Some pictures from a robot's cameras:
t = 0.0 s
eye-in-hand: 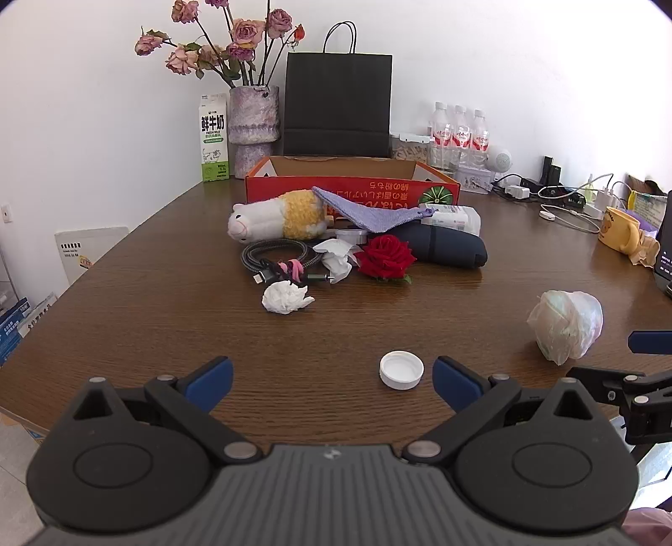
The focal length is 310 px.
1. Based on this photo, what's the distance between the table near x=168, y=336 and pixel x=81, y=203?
Around 1.041 m.
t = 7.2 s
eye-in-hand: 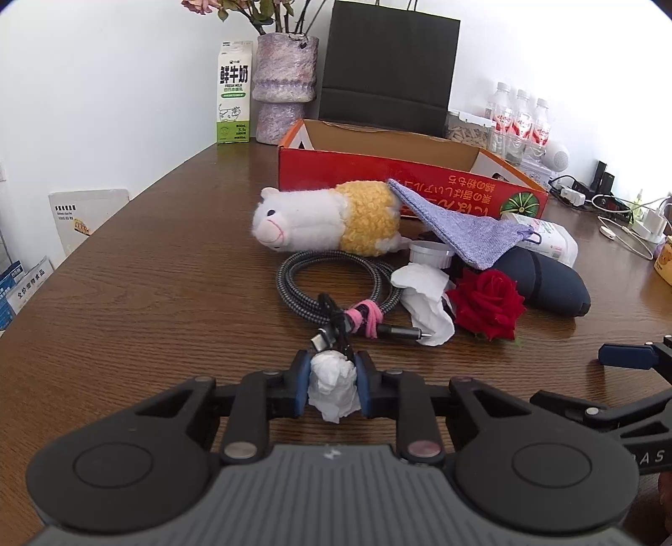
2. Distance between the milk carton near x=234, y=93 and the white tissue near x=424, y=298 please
About 0.591 m.
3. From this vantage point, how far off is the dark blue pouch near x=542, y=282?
Somewhere near 0.226 m.
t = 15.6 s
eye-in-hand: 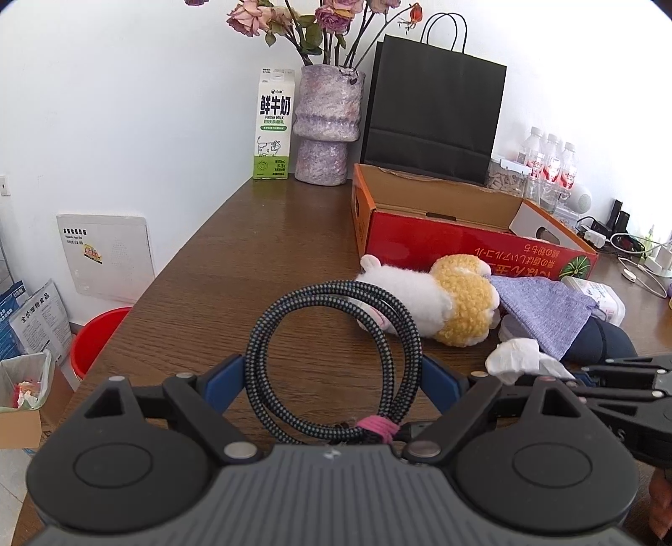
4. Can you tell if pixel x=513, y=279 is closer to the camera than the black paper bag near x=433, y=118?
Yep
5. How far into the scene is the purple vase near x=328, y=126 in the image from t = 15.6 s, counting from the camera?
That's 0.529 m.
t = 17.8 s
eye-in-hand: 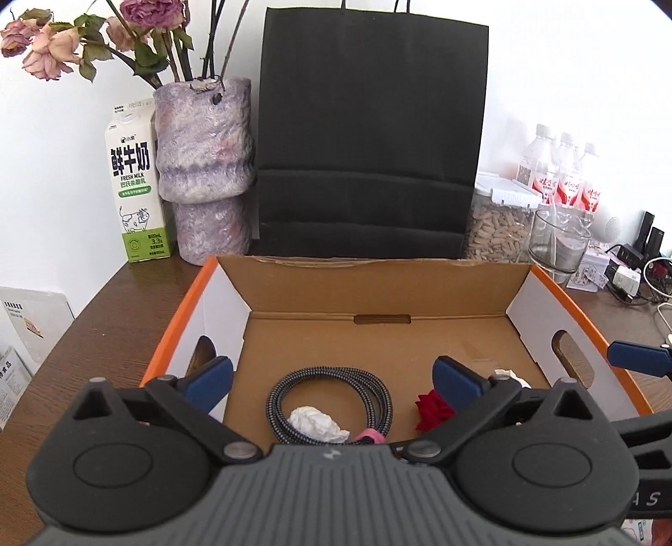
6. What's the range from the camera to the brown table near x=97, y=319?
About 0.291 m from the camera.
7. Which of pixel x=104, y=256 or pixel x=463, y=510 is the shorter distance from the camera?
Going with pixel x=463, y=510.
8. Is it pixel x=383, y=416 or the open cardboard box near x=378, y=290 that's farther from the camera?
The open cardboard box near x=378, y=290, it's more distant.
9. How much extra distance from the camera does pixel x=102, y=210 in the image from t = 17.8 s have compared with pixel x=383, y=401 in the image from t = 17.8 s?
Roughly 0.242 m.
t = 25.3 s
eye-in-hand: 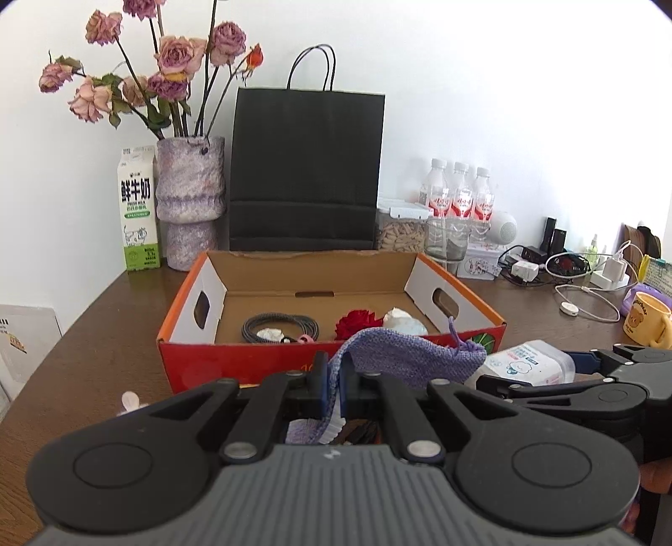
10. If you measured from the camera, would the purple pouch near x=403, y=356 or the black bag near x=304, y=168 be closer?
The purple pouch, it seems.
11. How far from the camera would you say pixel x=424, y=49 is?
It's about 0.527 m away.
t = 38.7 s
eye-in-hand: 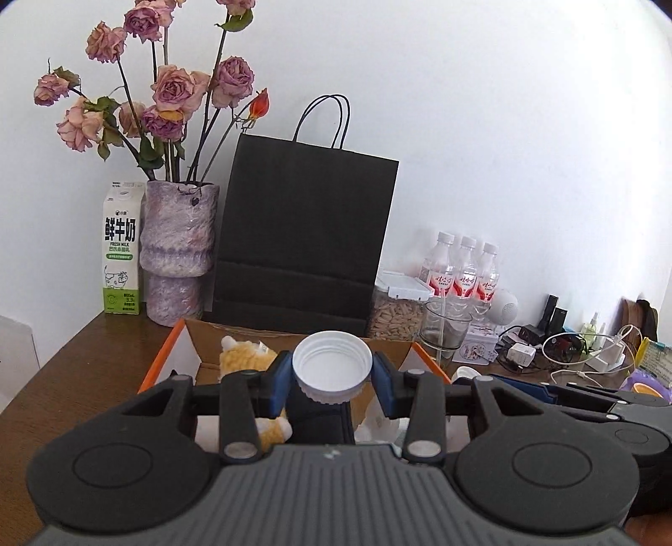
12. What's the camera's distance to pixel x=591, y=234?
Somewhere near 0.699 m.
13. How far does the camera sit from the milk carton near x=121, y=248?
Looks like 0.445 m.
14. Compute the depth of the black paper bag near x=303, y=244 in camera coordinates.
Around 0.480 m.
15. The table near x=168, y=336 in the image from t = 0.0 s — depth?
I'd estimate 0.234 m.
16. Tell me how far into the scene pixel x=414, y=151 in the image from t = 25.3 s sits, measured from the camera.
About 0.621 m.
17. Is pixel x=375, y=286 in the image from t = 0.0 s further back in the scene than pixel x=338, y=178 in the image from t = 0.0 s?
Nope
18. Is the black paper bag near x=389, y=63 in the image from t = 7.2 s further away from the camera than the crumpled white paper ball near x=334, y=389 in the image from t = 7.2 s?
Yep
